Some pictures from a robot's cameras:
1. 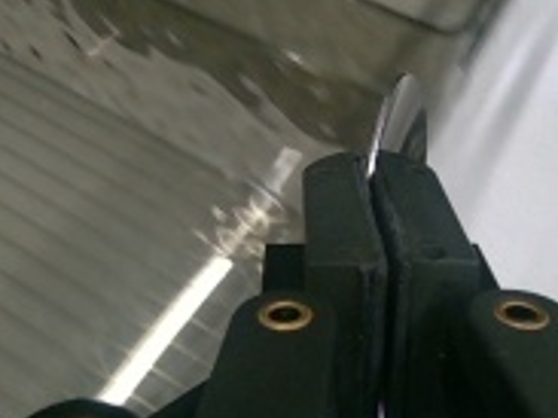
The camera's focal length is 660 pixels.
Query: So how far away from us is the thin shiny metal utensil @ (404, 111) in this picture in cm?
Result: About 13 centimetres.
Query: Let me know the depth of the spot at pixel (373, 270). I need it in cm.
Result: About 8 centimetres.
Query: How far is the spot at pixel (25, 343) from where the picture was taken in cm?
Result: About 22 centimetres.
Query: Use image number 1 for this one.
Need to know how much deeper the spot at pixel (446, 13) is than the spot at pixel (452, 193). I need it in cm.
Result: About 6 centimetres.
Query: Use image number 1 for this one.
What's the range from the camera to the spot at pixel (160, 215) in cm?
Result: About 25 centimetres.
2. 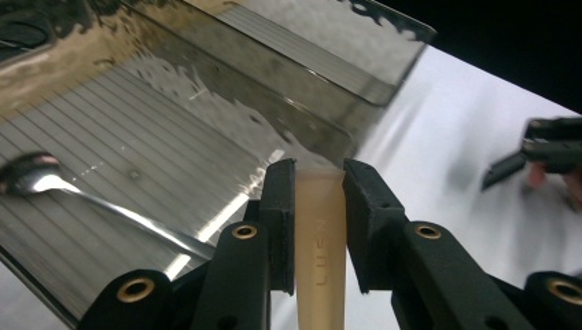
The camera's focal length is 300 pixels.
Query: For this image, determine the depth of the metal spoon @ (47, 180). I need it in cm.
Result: About 21 centimetres.
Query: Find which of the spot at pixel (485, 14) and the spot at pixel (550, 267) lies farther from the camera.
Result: The spot at pixel (485, 14).
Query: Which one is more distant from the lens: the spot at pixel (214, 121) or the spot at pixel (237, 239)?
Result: The spot at pixel (214, 121).
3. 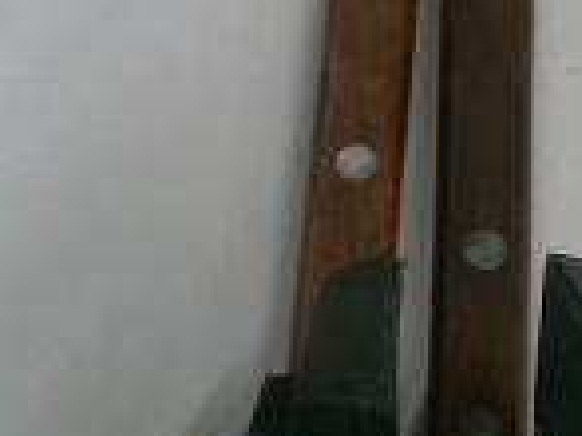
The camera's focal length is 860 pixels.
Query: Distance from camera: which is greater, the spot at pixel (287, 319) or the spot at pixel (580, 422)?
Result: The spot at pixel (287, 319).
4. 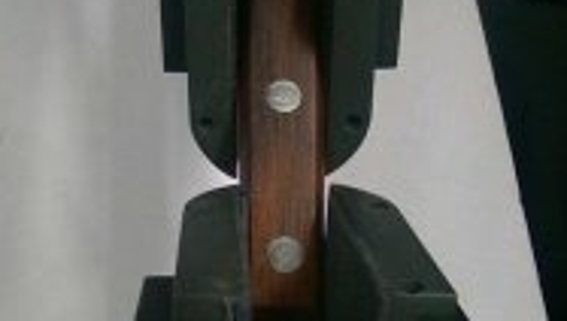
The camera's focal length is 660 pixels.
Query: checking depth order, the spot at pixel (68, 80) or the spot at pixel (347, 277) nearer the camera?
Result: The spot at pixel (347, 277).
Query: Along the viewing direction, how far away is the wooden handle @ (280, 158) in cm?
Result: About 9 centimetres.
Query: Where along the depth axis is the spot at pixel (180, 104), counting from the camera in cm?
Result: About 20 centimetres.
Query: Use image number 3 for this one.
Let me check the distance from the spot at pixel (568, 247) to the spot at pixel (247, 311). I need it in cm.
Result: About 5 centimetres.
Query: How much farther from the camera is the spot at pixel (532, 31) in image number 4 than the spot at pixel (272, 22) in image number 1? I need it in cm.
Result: 11 centimetres.
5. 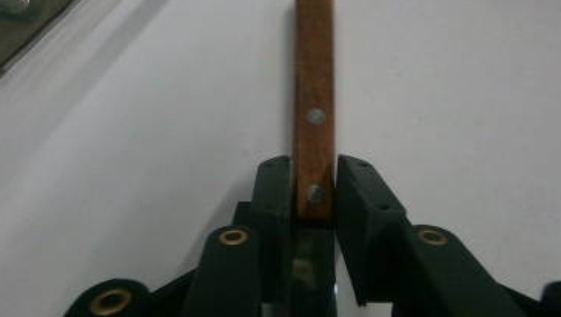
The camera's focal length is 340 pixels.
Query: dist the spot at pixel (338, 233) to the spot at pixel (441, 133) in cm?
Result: About 7 centimetres.
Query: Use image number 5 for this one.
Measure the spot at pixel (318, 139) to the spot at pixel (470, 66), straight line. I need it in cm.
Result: About 9 centimetres.
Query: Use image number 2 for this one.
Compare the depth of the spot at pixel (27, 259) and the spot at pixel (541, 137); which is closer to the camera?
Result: The spot at pixel (27, 259).
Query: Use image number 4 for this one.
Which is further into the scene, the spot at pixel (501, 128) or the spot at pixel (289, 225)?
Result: The spot at pixel (501, 128).
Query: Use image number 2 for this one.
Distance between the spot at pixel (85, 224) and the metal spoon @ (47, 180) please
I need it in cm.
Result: About 5 centimetres.
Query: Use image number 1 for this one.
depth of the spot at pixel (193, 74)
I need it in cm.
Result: About 23 centimetres.
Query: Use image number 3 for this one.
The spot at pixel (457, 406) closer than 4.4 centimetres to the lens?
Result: Nope.
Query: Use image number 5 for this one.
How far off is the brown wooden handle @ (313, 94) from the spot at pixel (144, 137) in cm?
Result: About 6 centimetres.
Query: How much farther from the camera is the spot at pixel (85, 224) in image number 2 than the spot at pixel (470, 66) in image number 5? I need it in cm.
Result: 5 centimetres.
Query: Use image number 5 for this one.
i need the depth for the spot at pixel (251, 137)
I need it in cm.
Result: About 12 centimetres.
